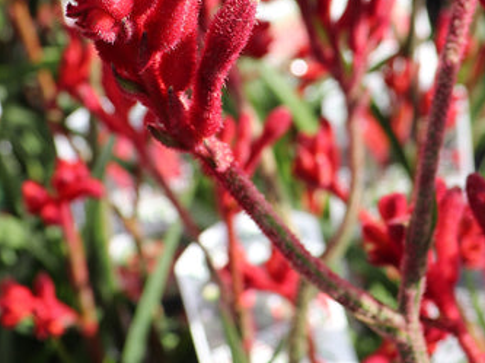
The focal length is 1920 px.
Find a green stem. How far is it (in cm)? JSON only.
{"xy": [302, 254], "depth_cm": 44.1}
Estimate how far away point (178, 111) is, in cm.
41.3
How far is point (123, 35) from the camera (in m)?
0.408
